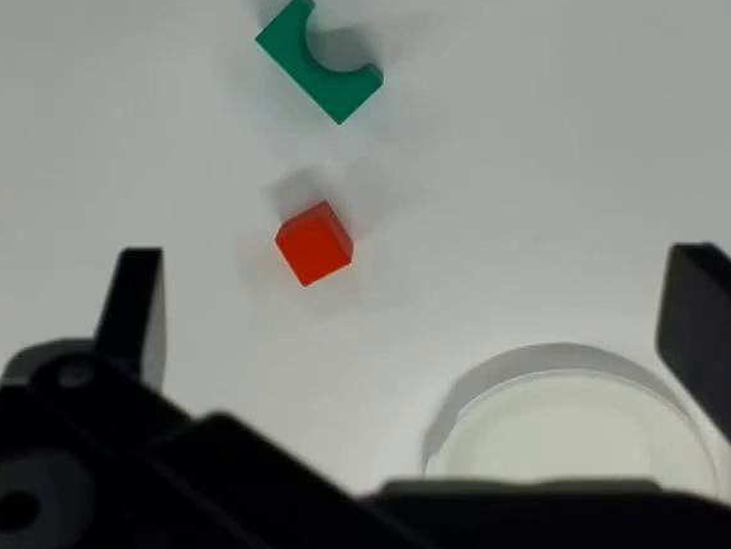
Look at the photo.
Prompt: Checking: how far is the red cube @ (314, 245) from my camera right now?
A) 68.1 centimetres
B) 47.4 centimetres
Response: B

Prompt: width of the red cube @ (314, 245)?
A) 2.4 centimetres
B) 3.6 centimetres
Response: B

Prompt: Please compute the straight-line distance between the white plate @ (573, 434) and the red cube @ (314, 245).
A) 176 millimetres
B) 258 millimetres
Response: A

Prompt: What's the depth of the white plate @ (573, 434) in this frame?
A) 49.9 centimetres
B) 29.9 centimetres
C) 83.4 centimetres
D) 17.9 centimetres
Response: A

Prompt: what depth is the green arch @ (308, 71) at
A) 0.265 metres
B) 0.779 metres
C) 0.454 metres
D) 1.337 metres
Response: C

